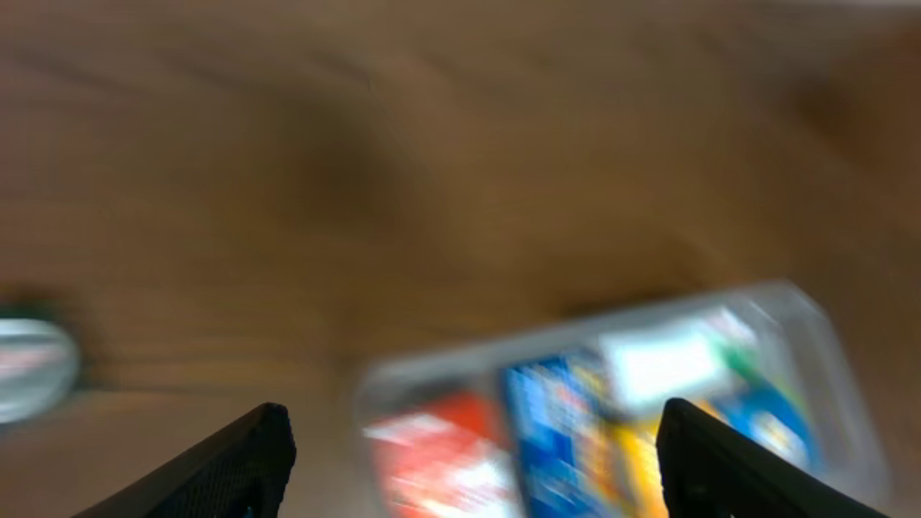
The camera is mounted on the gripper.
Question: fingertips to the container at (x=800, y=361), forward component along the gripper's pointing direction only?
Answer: 20.6 cm along the approach axis.

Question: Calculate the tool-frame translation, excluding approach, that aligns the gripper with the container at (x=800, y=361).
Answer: Move 25.0 cm right and 14.7 cm down.

